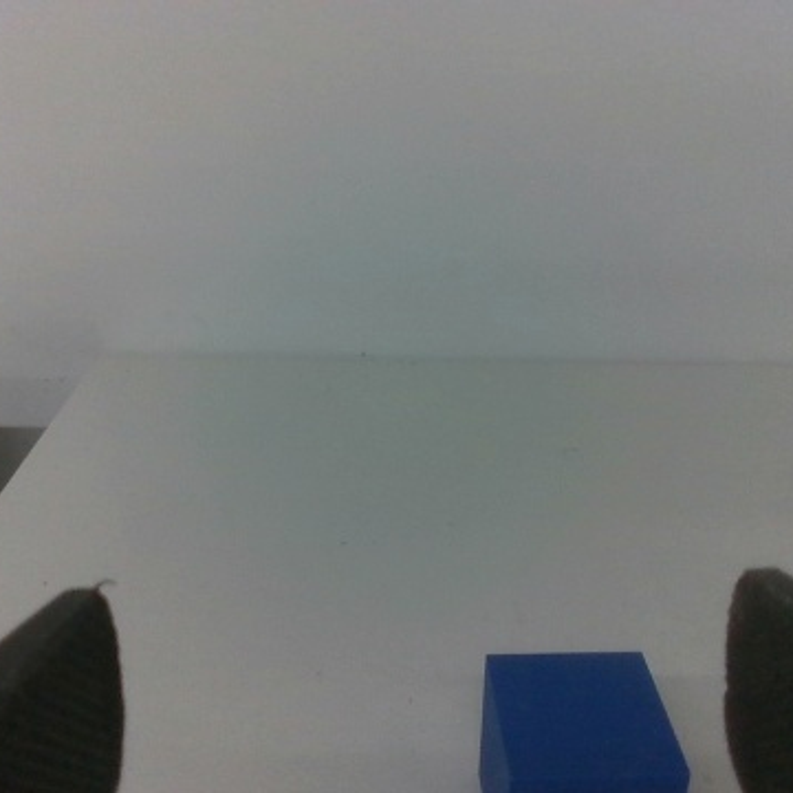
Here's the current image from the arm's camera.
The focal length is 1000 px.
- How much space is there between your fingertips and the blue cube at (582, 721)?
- Approximately 189 mm.
